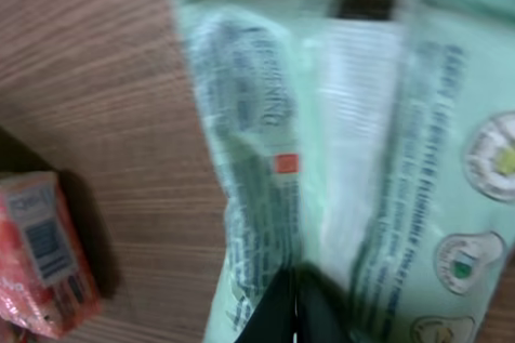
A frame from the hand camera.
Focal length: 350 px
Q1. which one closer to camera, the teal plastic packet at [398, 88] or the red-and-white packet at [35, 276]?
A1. That would be the teal plastic packet.

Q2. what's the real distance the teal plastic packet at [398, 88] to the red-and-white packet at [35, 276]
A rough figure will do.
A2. 166 mm

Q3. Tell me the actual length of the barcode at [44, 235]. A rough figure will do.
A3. Around 23 mm, longest side.

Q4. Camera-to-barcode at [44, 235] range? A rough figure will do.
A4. I'd estimate 150 mm.

